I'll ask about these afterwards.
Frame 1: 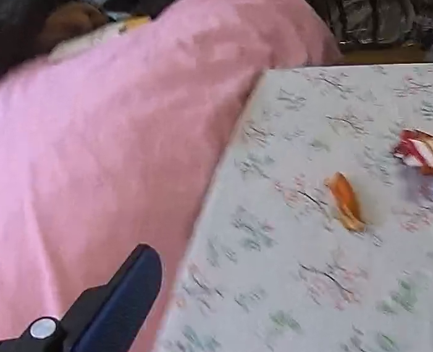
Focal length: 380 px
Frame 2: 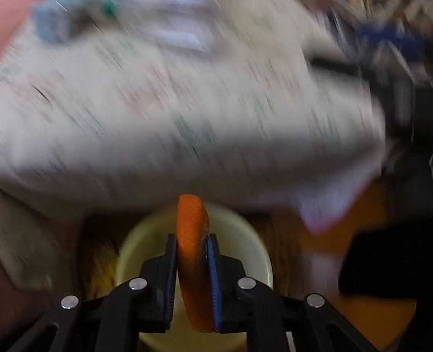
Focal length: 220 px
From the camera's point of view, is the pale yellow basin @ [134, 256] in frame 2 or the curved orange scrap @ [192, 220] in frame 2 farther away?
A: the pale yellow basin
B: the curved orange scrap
A
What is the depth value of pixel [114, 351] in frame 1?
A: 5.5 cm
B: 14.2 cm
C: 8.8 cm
C
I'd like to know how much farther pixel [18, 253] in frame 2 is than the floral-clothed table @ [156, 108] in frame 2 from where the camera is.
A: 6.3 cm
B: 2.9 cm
B
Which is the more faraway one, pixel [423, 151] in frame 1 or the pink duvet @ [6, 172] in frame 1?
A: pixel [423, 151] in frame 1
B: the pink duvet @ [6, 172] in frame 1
B
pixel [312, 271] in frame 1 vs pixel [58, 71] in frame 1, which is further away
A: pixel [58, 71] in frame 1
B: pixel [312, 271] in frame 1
A
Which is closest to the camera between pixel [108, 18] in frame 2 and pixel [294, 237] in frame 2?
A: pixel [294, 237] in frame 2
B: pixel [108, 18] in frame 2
B
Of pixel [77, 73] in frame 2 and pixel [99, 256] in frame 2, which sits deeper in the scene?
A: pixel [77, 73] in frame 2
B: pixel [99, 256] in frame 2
B
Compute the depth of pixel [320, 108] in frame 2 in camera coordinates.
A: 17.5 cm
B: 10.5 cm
A
